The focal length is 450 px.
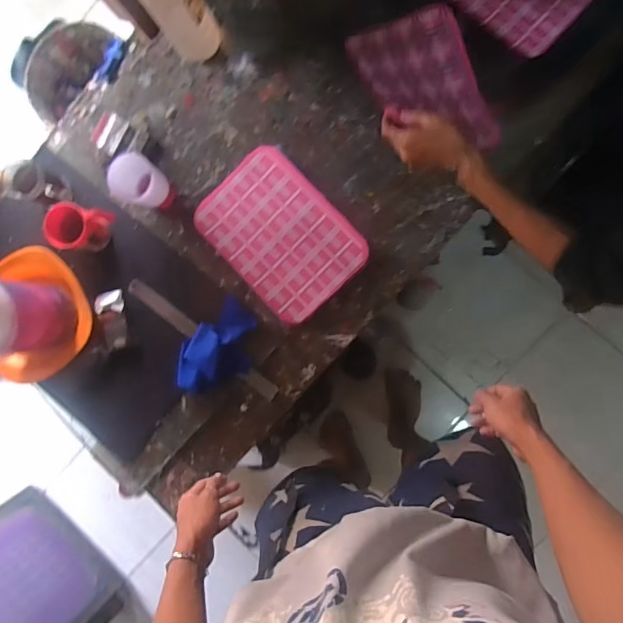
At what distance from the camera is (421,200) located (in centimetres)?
78.3

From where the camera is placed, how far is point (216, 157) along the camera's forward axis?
0.82m

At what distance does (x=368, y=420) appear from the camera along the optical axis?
4.667 ft

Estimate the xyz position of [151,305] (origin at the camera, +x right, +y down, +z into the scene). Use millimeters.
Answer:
(-288, -11, 819)

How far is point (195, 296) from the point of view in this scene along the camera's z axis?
0.83m

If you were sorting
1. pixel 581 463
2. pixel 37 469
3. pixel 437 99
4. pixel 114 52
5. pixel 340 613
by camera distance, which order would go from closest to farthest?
pixel 340 613 → pixel 437 99 → pixel 114 52 → pixel 581 463 → pixel 37 469

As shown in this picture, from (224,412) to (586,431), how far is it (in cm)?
114.7

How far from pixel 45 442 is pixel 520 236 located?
1.90 meters

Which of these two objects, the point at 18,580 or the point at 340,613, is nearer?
the point at 340,613

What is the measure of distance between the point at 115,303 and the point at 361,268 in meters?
0.44

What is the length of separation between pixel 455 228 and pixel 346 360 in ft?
2.37

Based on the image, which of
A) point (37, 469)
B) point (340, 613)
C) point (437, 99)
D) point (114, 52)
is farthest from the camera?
point (37, 469)

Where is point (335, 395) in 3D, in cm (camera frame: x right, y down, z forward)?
(7.4, 26.3, 141.0)

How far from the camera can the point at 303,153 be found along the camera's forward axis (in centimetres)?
81.5

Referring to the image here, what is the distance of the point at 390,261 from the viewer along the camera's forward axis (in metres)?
0.77

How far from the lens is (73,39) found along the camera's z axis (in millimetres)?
1285

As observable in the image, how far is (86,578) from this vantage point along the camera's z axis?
1506mm

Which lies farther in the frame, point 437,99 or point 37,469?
point 37,469

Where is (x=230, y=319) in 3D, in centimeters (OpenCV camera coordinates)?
(-14.4, 1.4, 81.1)

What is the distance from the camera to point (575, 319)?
1365mm

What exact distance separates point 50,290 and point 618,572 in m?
0.86

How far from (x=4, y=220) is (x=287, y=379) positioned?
62.7 centimetres

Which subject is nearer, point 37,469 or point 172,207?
point 172,207
